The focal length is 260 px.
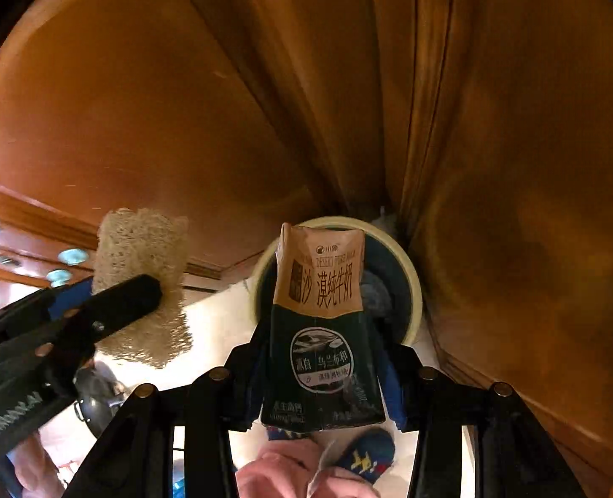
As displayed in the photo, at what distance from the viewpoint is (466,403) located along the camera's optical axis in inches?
2.36

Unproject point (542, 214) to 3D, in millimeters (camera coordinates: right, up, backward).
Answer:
(90, 15, -70)

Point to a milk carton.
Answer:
(320, 322)

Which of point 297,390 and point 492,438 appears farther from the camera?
point 297,390

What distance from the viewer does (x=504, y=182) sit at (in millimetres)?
90

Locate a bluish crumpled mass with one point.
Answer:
(377, 297)

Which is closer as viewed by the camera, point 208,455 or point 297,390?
point 208,455

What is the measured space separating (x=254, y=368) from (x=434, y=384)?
0.198 ft

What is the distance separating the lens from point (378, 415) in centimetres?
8.3

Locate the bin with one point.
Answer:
(415, 305)

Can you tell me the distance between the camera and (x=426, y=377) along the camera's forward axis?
0.070 m

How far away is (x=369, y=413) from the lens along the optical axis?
83 millimetres

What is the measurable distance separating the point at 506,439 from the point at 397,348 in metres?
0.054

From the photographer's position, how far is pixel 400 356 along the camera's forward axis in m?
0.085

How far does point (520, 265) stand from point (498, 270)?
2.7 cm

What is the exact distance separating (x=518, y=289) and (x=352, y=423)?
4.23 inches

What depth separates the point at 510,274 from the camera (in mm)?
110

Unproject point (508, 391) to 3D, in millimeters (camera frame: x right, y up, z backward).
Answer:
(65, -46, -57)

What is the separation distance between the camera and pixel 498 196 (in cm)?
9.8

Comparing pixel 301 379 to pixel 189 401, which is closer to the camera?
pixel 189 401
